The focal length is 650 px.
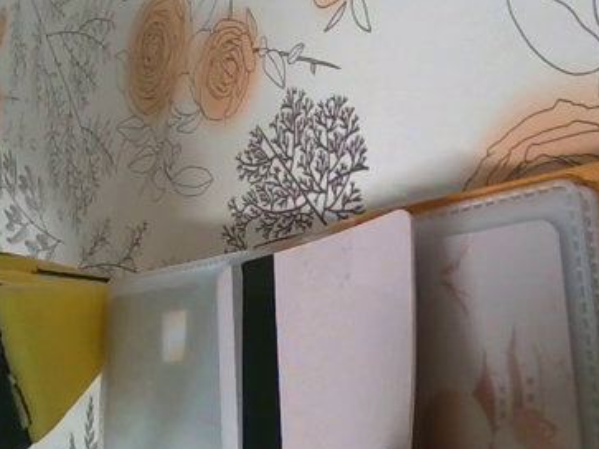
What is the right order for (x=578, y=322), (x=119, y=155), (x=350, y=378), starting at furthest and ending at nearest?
(x=119, y=155), (x=350, y=378), (x=578, y=322)

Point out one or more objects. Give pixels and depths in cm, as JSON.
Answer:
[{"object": "whitish credit card", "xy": [340, 359], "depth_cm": 10.4}]

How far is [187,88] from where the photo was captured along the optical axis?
0.185 meters

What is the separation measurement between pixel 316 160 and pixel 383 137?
20 millimetres

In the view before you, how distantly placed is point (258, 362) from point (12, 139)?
9.08 inches

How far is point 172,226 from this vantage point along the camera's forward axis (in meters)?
0.186

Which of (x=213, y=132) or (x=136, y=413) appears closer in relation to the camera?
(x=136, y=413)

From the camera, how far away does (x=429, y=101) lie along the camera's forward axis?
115 mm

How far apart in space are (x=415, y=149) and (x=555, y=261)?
39mm

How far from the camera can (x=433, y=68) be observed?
0.377ft

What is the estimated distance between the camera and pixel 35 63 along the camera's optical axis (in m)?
0.291

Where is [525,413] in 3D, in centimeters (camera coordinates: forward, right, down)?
(8.6, 3.2, 2.6)

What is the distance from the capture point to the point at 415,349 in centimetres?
9.3

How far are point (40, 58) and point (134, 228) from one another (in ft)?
0.401

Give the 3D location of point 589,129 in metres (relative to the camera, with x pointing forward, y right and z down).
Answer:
(0.090, 0.042, -0.014)

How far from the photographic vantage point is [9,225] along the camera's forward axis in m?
0.304

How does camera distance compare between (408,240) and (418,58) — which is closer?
(408,240)

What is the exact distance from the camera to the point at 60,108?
0.263 meters
